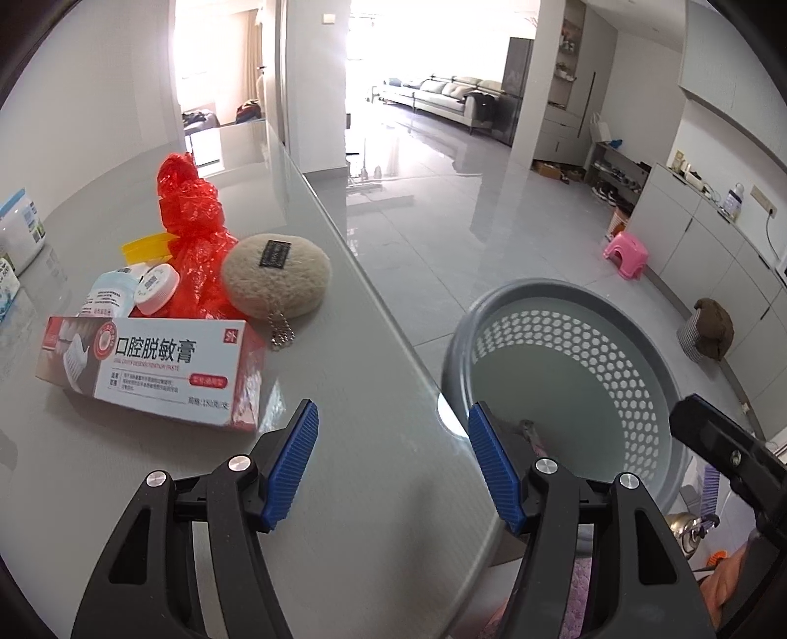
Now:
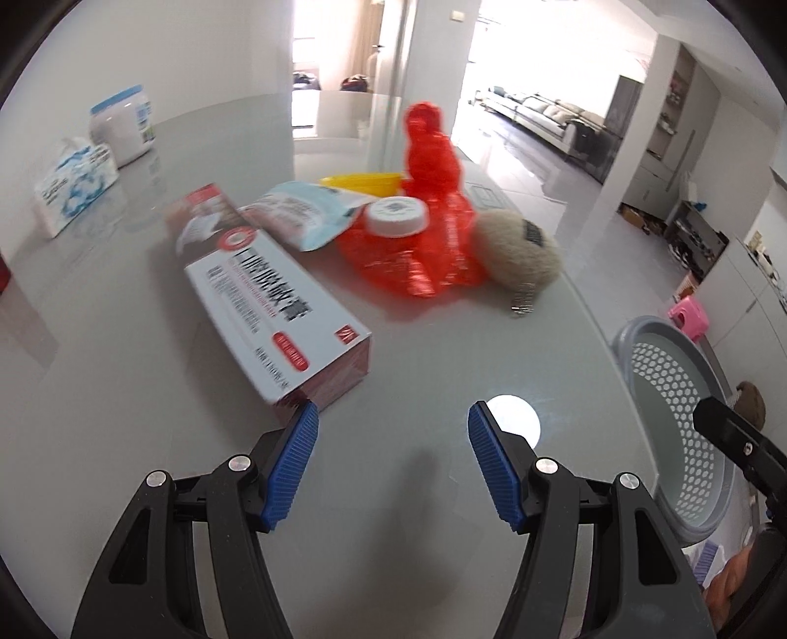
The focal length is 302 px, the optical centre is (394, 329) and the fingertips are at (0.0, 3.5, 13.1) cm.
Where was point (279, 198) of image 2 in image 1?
[94, 295]
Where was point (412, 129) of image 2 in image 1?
[166, 185]
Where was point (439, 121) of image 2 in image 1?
[189, 170]
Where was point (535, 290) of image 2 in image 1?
[288, 315]
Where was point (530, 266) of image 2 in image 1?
[270, 294]
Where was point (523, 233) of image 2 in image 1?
[261, 260]
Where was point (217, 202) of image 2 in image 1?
[67, 326]
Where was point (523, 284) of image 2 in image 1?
[271, 314]
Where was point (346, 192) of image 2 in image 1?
[135, 266]
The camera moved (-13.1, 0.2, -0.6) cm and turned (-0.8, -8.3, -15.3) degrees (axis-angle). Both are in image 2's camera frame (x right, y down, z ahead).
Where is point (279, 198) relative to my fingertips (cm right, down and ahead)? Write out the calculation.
In image 1: (94, 295)
Lens distortion: too large to triangulate
Estimated depth ≈ 19.2 cm
Right of the camera ≈ -8.3 cm
Down from the camera ≈ -9.4 cm
Offset = (right, down, depth) - fingertips = (-8.3, -9.4, 19.2) - (0.0, 3.5, 13.1) = (-8.3, -12.9, 6.1) cm
Would the fingertips close on that exact spot? no
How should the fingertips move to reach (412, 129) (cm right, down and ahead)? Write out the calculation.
In image 1: (166, 185)
Lens distortion: too large to triangulate
Estimated depth ≈ 18.7 cm
Right of the camera ≈ 1.4 cm
Down from the camera ≈ -14.7 cm
Offset = (right, down, depth) - fingertips = (1.4, -14.7, 18.7) - (0.0, 3.5, 13.1) = (1.4, -18.2, 5.6) cm
Would the fingertips close on that exact spot? no
